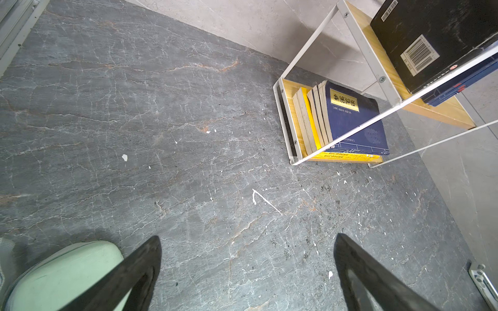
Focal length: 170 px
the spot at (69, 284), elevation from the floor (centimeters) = 3.8
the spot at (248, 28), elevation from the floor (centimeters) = 3.4
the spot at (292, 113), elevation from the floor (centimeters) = 3.8
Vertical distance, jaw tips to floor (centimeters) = 17.7
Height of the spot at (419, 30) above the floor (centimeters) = 24.9
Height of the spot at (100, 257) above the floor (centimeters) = 3.0
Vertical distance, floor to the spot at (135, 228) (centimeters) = 0.0
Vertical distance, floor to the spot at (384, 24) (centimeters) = 22.4
